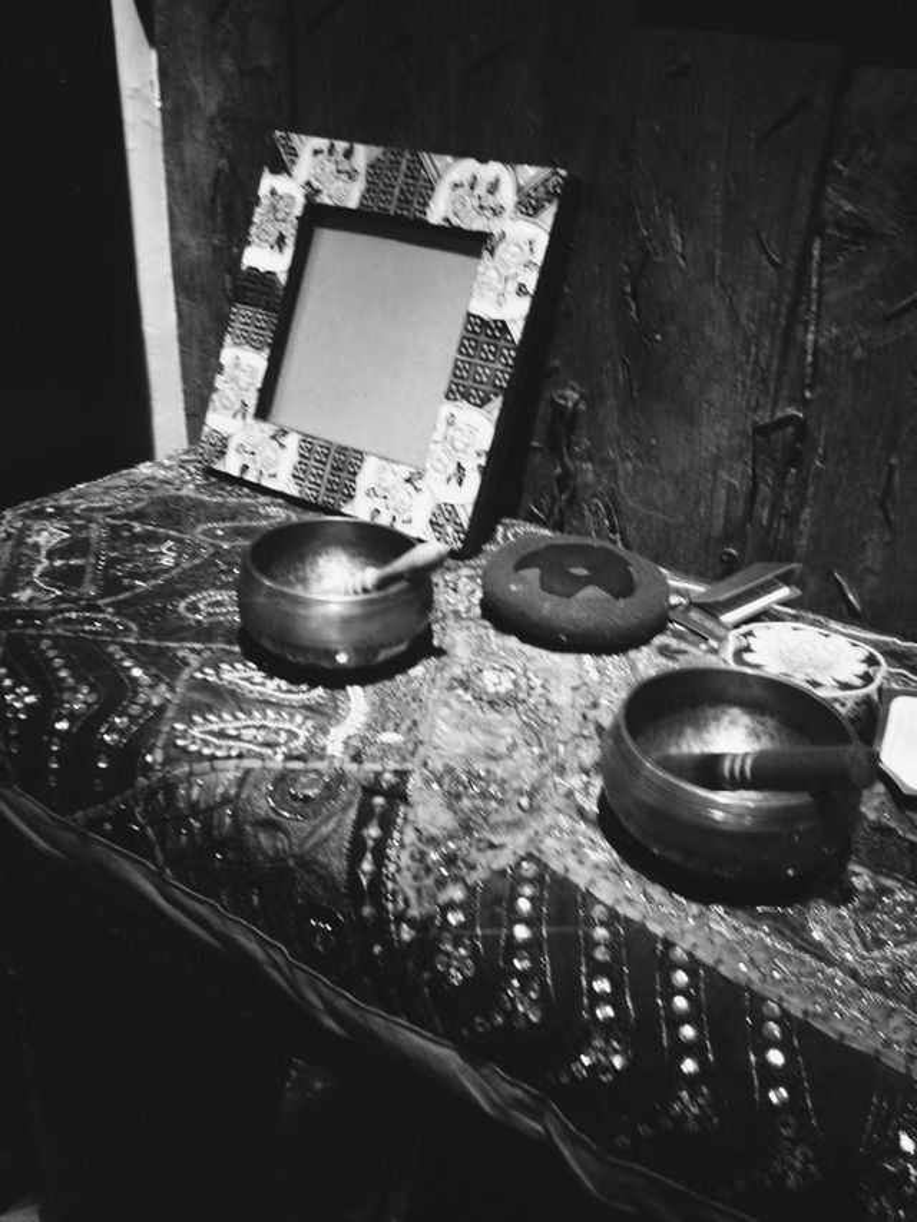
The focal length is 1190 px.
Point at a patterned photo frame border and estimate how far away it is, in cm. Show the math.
Position in the image: (476, 347)
Opposite edges: (327, 507), (439, 155)
Apparent size = sqrt((439 - 327)**2 + (507 - 155)**2) = 369 px
True size ~ 23.5 cm
Distance from the camera = focal length * true size / apparent size = 1190 * 23.5 / 369 = 75.8 cm
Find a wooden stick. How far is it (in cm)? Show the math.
Position in the image: (775, 768)
Opposite edges: (661, 765), (876, 765)
Apparent size = 876 - 661 = 215 px
True size ~ 8.8 cm
Distance from the camera = focal length * true size / apparent size = 1190 * 8.8 / 215 = 48.7 cm
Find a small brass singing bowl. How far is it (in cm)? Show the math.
Position in the image: (727, 812)
Opposite edges: (615, 721), (850, 835)
Apparent size = sqrt((850 - 615)**2 + (835 - 721)**2) = 261 px
True size ~ 11.2 cm
Distance from the camera = focal length * true size / apparent size = 1190 * 11.2 / 261 = 51.1 cm
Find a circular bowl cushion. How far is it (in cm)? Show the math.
Position in the image: (575, 593)
Opposite edges: (483, 579), (668, 606)
Apparent size = sqrt((668 - 483)**2 + (606 - 579)**2) = 187 px
True size ~ 10.7 cm
Distance from the camera = focal length * true size / apparent size = 1190 * 10.7 / 187 = 68.1 cm
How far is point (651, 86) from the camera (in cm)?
66.5
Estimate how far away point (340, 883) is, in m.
0.541
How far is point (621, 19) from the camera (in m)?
0.658
